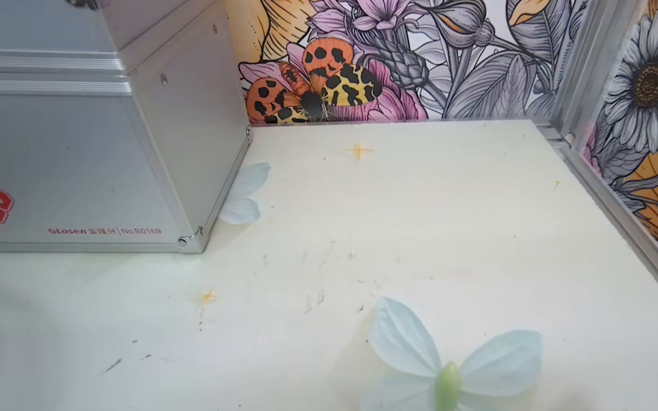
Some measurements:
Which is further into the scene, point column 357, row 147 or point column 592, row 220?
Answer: point column 357, row 147
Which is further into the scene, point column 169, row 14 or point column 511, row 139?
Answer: point column 511, row 139
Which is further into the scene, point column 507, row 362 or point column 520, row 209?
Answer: point column 520, row 209
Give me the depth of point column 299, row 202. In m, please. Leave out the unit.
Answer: 0.330
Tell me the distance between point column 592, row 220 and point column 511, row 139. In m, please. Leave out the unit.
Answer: 0.130
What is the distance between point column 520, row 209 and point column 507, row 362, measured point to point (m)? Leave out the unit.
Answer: 0.146
